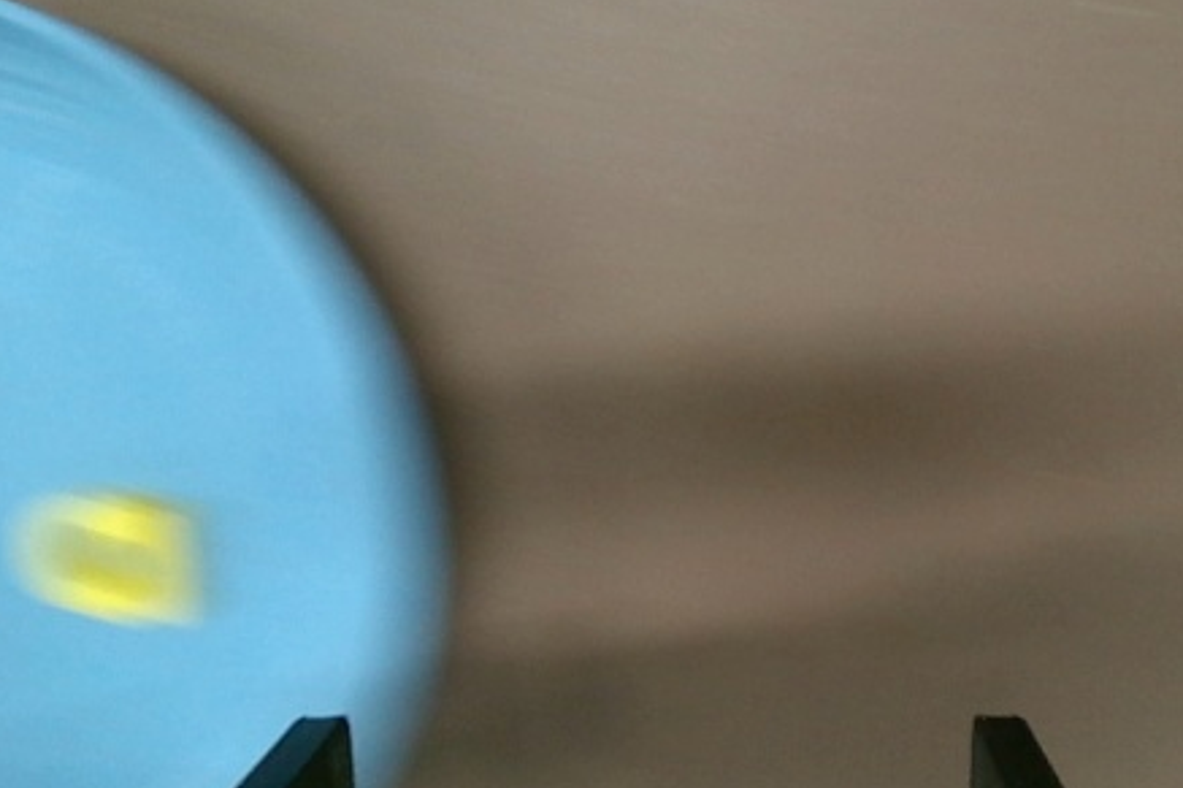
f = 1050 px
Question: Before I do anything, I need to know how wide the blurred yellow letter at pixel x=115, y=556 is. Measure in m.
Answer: 0.026

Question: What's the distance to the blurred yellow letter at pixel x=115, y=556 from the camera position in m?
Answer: 0.209

